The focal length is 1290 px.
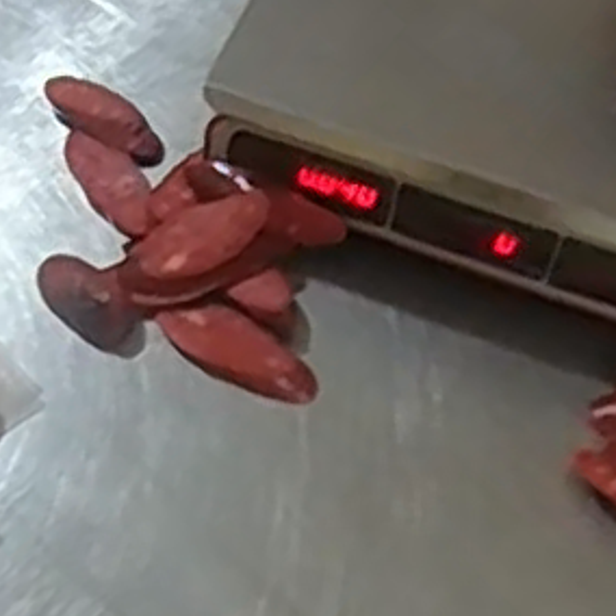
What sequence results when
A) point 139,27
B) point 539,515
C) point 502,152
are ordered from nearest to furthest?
point 539,515 < point 502,152 < point 139,27

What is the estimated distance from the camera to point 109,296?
2.567ft

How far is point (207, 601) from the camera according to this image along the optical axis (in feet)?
2.31

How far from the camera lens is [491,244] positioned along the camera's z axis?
775 millimetres

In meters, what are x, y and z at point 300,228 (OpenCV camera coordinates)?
(-0.005, -0.049, 0.797)

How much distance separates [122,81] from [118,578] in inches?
14.19

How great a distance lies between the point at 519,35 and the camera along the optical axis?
817 millimetres

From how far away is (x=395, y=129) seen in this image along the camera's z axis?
0.81 meters

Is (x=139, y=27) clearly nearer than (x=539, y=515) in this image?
No

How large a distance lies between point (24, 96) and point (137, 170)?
10.5 centimetres

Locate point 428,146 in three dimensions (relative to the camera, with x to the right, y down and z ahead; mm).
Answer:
(75, -102, 816)

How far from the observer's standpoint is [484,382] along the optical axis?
2.582 feet

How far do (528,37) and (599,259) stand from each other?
6.11 inches

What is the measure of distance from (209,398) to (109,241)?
13.1 cm

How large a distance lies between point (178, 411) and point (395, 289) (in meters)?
0.15

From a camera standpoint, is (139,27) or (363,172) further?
(139,27)

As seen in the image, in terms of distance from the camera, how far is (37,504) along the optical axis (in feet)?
2.39

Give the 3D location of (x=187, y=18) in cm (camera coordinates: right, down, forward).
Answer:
(-8.7, -21.0, 92.4)

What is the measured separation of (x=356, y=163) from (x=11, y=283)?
224mm

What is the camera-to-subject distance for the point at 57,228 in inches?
32.42

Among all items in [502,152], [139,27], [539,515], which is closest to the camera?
[539,515]

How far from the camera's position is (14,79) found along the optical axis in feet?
2.89
